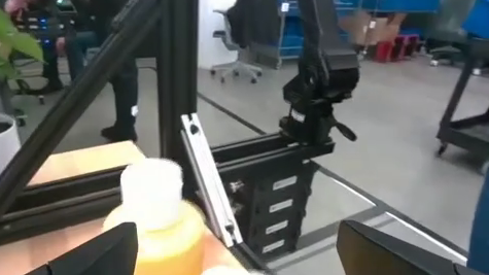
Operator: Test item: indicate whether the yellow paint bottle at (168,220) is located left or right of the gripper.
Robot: Left.
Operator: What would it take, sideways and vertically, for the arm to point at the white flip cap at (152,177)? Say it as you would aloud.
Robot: Four centimetres left / zero centimetres up.
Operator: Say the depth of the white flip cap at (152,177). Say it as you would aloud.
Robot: Fifteen centimetres.
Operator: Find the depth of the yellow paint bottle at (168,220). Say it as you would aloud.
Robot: Fifteen centimetres.
